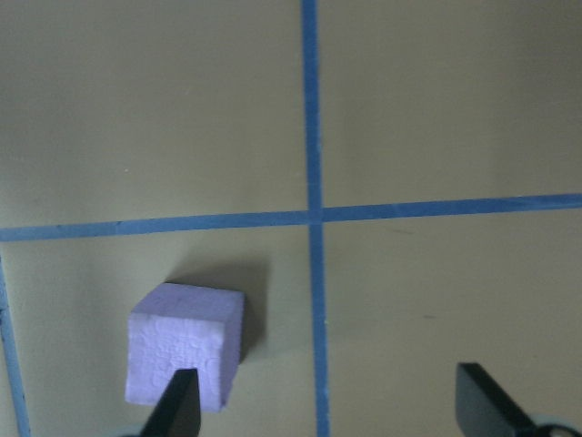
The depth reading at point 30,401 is 0.31 meters.
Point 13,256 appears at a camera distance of 0.30 meters.
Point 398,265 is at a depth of 0.28 meters.
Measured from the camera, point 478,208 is 0.27 meters away.
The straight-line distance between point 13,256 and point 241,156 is 0.18 meters.
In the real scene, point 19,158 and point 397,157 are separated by 0.25 meters, point to point.
